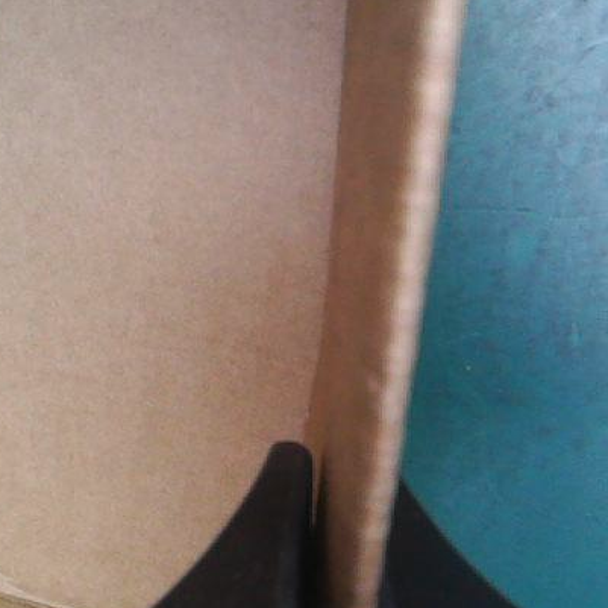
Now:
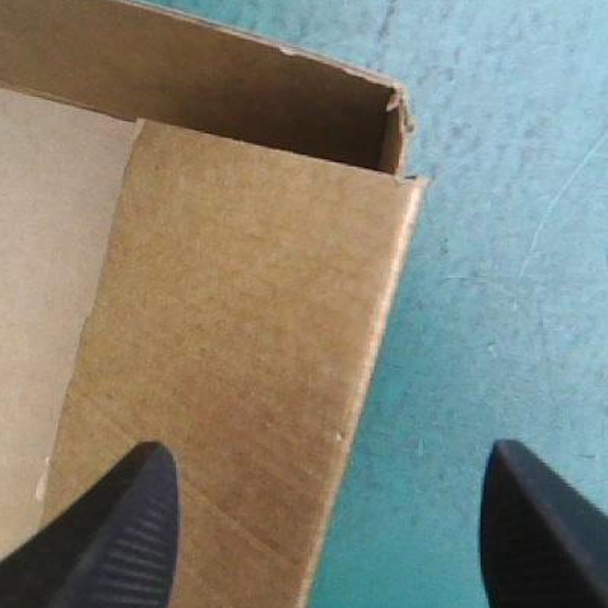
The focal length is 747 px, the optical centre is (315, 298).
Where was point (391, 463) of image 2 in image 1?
[531, 362]
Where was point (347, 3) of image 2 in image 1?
out of view
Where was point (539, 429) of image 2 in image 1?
out of view
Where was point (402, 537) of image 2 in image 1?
[562, 472]
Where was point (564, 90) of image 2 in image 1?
out of view
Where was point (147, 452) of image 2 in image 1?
on the gripper
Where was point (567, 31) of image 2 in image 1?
out of view
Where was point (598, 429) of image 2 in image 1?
out of view
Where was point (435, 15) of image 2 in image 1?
out of view
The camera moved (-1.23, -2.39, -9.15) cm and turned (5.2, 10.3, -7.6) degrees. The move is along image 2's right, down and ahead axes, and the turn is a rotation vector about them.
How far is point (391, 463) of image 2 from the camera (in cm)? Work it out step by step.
Match in image 1: (531, 362)
Lens distortion: small
Corrected for the turn = (531, 362) rotated by (-5.2, -10.3, 7.6) degrees = (379, 446)
Disparity in y = 446 - 463 = -17 px
Pixels from centre = 446 - 298 = 148 px
Depth = (focal length * move down - pixels from centre * move ahead) / disparity = (747 * (-2.39) - 148 * (-9.15)) / (-17) = (-1785.33 - (-1354.2)) / (-17) = -431.13 / (-17) = 25.4 cm
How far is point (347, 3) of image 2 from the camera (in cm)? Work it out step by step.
Match in image 1: out of view, so can't triangulate
Depth by eye ≈ 25.5 cm
